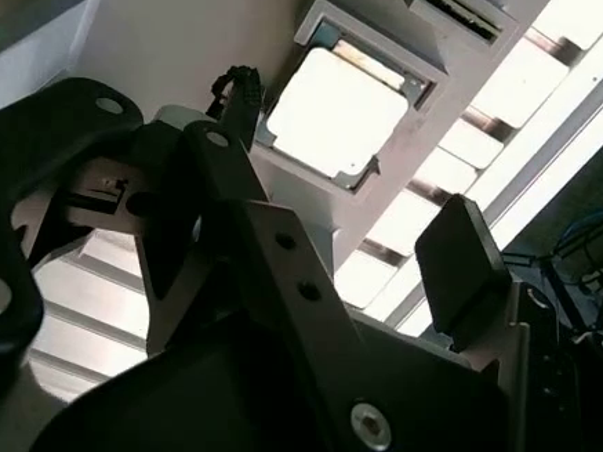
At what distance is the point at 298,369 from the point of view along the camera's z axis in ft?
0.234

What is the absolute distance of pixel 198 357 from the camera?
0.240 ft

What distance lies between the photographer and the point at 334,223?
0.249 m

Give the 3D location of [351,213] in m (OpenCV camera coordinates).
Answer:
(0.022, -0.006, 0.246)

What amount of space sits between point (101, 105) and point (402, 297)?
8.25 inches

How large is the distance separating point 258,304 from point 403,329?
0.738ft

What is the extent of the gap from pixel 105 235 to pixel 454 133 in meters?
0.170

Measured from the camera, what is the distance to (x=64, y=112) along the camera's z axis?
0.099 meters

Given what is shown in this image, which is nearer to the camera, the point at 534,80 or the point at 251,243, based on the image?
the point at 251,243

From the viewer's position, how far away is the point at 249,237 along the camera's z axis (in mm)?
88

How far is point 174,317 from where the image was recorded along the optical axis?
0.348 ft

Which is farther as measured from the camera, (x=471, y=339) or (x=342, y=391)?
(x=471, y=339)

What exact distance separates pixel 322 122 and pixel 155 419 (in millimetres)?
155

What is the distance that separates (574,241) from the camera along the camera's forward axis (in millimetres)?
1140

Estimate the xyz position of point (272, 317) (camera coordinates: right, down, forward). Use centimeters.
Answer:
(-0.4, 1.3, 7.9)

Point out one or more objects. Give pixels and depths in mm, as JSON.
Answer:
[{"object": "cpu", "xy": [337, 114], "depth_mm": 202}]

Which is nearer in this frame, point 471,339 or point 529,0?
point 471,339

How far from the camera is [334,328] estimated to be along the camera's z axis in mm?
78
